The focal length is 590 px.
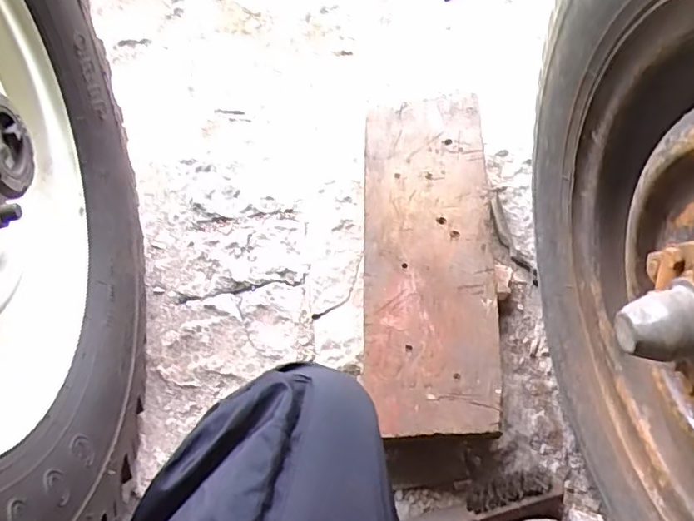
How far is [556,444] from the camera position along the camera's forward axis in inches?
28.32

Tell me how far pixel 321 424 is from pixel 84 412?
240 millimetres

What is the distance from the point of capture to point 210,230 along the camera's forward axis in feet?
2.73

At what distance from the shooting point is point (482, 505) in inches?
25.50

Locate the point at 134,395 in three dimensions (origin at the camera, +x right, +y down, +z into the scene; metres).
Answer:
(-0.229, 0.146, 0.636)

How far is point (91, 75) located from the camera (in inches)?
25.23

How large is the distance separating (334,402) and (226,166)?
0.50 m

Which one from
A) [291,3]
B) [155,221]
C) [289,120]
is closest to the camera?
[155,221]

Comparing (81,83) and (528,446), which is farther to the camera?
(528,446)

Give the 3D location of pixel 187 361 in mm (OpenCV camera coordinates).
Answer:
(-207, 131, 766)

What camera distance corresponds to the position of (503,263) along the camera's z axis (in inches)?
31.95

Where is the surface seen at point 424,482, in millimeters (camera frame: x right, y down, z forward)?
(92, 264, 702)

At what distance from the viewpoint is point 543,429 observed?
719 millimetres

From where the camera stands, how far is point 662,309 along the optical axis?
15.87 inches

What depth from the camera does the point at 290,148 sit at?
891 mm

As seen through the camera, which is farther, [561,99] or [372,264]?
[372,264]

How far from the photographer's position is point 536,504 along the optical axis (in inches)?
26.24

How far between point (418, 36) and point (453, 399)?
2.114 ft

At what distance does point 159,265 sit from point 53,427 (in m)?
0.35

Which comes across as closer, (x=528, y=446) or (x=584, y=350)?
(x=584, y=350)

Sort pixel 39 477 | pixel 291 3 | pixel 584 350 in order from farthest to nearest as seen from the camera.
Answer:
pixel 291 3, pixel 584 350, pixel 39 477

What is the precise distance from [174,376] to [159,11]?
62.4cm

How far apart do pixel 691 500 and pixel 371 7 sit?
858mm
